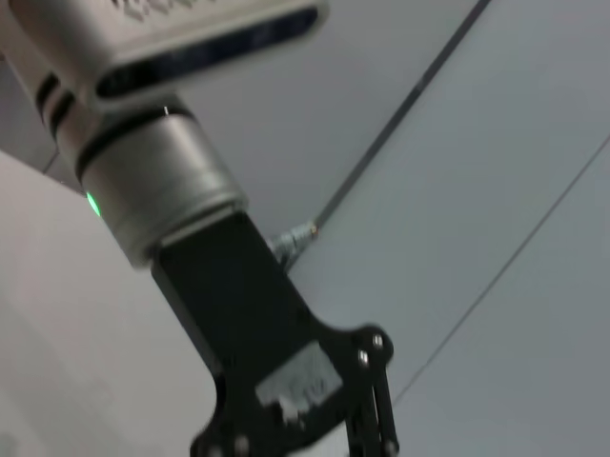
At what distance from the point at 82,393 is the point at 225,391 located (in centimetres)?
18.9

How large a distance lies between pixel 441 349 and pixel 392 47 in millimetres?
417

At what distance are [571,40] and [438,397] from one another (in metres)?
0.398

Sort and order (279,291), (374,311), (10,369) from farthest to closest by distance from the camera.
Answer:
(374,311)
(10,369)
(279,291)

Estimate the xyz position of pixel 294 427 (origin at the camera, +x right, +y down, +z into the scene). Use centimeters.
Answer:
(-0.4, 4.5, 13.2)

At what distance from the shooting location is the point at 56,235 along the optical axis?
0.420 m

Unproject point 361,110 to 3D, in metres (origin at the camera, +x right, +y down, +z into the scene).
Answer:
(0.067, -0.159, 0.769)

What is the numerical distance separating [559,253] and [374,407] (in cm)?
39.1

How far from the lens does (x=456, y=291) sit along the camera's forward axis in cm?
53.3

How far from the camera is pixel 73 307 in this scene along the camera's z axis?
0.352 metres

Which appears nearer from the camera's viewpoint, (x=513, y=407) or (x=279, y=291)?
(x=279, y=291)

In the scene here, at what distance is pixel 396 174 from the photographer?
2.323 feet

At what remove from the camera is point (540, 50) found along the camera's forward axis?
63.8 cm

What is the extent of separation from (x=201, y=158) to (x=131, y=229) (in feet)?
0.085

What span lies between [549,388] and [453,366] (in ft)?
0.286

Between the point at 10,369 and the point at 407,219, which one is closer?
the point at 10,369

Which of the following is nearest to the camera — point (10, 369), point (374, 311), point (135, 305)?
point (10, 369)

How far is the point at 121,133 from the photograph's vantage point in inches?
5.81

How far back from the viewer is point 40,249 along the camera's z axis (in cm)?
38.7

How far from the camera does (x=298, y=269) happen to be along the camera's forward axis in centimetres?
75.0

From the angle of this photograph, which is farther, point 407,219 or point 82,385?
point 407,219

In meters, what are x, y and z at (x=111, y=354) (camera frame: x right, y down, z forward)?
(-0.115, 0.072, 0.334)

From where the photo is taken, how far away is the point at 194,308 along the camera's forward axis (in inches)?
5.51
